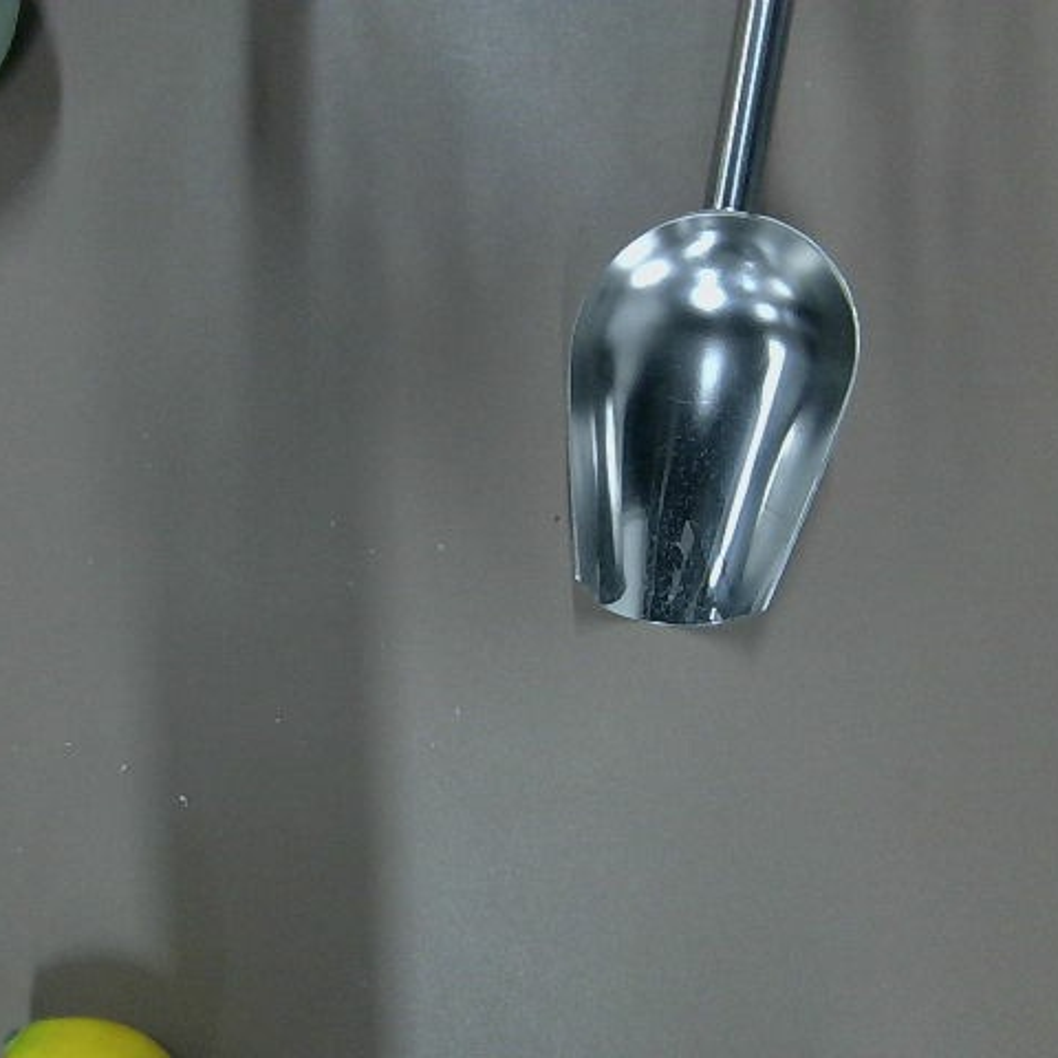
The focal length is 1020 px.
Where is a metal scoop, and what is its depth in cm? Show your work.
Position in the image: (713, 358)
Edges: (603, 275), (855, 356)
Size in the image = √((855 − 603)² + (356 − 275)²) = 265 px
Physical size ≈ 8.8 cm
Distance from the camera = focal length × physical size / size in the image = 1020 × 8.8 / 265 = 33.9 cm
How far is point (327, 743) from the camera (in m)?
0.394
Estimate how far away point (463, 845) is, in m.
0.389
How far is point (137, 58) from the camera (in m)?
0.407
